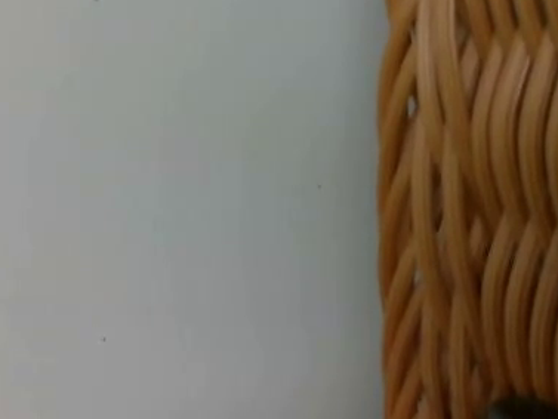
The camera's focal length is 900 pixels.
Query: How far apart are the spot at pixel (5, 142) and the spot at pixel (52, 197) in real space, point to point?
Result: 0.016 meters
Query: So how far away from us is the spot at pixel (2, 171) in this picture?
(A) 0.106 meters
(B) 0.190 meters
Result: B
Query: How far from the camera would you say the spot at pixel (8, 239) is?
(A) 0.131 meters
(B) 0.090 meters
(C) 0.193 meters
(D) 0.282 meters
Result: C
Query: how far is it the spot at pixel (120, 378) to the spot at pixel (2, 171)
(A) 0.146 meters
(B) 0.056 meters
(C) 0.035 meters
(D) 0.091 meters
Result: B
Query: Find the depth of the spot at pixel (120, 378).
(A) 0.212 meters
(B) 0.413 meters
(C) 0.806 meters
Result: A
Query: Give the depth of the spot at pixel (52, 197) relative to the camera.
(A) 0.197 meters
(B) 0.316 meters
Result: A
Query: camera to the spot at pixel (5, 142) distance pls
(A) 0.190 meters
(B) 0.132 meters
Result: A
